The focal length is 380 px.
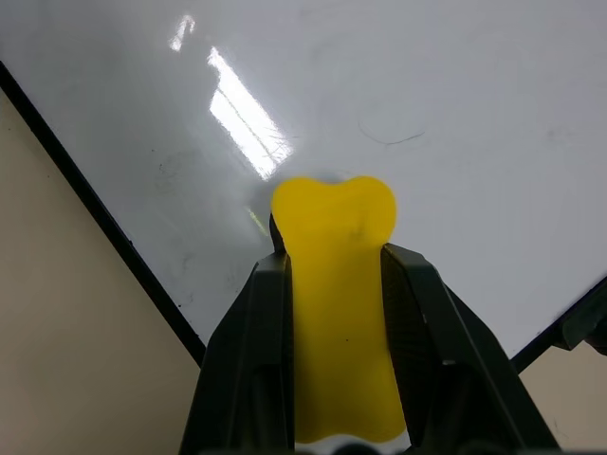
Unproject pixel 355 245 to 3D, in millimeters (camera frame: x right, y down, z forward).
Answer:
(14, 4, 94)

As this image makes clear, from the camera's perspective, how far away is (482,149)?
121 millimetres

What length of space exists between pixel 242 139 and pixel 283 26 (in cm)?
3.8

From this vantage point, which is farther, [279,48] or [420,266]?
[279,48]

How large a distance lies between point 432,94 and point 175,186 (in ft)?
0.282

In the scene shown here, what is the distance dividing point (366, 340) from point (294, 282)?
2.3 centimetres

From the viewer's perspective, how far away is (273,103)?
11.5cm

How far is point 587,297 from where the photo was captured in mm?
115

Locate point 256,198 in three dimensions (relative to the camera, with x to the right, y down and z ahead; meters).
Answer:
(-0.013, -0.009, 0.112)

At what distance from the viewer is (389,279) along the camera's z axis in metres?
0.086

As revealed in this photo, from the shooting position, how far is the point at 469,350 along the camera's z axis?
0.207 ft

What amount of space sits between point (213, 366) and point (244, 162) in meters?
0.066

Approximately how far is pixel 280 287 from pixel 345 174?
55mm

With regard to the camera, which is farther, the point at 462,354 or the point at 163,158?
the point at 163,158

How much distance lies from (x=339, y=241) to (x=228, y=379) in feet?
0.148

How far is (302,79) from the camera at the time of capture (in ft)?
0.383

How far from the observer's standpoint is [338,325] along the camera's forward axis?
0.090 meters

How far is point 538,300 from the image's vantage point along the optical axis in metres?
0.114

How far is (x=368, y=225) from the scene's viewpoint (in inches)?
3.78

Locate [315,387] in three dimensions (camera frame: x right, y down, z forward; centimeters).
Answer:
(0.4, 3.8, 8.8)
